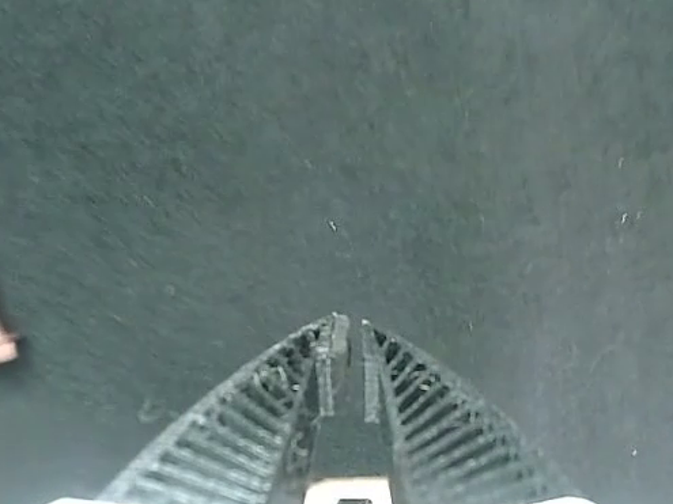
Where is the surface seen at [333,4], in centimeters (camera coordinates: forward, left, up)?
(22.9, 0.1, 9.2)

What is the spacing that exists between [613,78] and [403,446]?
18.2cm

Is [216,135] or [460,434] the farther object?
[216,135]

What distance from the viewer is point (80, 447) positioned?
0.854 feet

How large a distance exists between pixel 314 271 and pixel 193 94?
82mm

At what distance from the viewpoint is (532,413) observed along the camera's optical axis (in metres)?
0.236

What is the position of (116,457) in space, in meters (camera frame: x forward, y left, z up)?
(0.259, 0.089, -0.083)

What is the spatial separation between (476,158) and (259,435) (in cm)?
16.1

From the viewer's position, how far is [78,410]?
259mm

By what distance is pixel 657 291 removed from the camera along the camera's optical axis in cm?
22.6

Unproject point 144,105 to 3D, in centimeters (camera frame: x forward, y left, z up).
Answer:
(24.3, 7.4, 5.7)

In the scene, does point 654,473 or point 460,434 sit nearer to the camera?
point 460,434

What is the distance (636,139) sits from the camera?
22.1cm

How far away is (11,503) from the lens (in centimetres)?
26.6

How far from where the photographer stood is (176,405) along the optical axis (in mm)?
254

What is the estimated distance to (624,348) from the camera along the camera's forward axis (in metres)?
0.230

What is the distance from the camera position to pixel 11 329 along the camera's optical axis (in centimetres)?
25.9

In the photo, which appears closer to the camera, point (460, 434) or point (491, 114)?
point (460, 434)

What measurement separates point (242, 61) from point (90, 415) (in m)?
0.154

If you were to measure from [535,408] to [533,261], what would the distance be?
0.057m
